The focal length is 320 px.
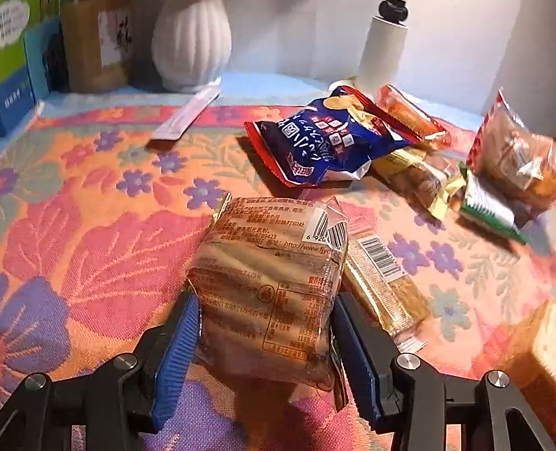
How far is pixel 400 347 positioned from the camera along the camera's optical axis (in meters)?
0.144

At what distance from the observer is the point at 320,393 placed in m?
0.124

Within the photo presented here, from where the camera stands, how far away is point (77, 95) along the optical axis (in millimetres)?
307

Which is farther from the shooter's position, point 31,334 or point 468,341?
point 468,341

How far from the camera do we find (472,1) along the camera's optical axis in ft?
1.050

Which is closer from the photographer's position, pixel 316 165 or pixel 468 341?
pixel 468 341

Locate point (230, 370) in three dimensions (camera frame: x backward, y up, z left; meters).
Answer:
(-0.119, -0.060, 0.019)

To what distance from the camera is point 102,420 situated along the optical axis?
0.052 meters

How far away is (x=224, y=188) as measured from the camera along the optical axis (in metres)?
0.208

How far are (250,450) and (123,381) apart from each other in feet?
0.224

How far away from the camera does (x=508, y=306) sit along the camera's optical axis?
170 mm

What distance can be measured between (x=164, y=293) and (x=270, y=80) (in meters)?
0.336

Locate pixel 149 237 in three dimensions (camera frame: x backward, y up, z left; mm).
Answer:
(-169, -7, 72)

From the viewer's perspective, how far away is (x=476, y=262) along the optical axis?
19.5 centimetres

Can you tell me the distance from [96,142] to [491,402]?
286mm

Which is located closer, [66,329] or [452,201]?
[66,329]

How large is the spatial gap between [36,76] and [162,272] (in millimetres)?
341

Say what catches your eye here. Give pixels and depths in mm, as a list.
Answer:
- flowered cloth [52,246]: 150 mm
- white vase [192,46]: 286 mm
- blue bag [326,143]: 208 mm
- pen holder [98,46]: 279 mm
- lamp post [386,46]: 314 mm
- slim barcoded packet [386,287]: 155 mm
